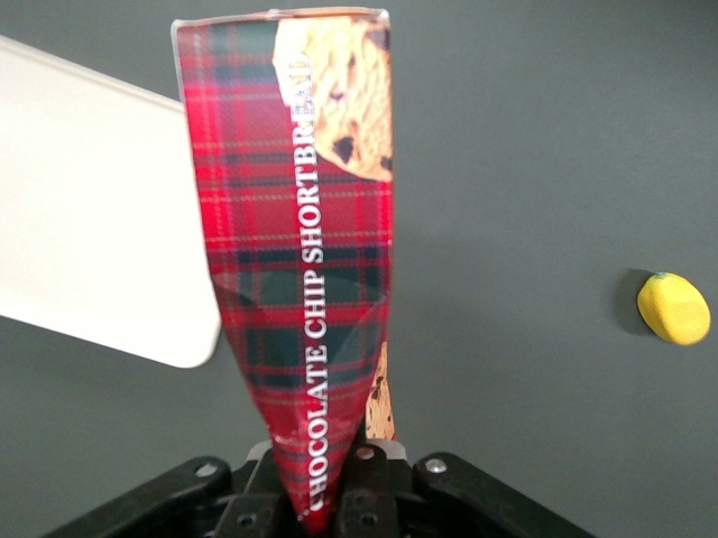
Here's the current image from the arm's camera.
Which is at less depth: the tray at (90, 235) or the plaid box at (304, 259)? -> plaid box
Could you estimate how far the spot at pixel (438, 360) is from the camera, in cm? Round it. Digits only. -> 47
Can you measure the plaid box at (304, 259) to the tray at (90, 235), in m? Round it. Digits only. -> 0.43
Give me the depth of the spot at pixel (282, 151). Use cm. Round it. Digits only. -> 8
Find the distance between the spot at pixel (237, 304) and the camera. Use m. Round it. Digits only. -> 0.09
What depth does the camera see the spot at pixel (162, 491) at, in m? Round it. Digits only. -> 0.10
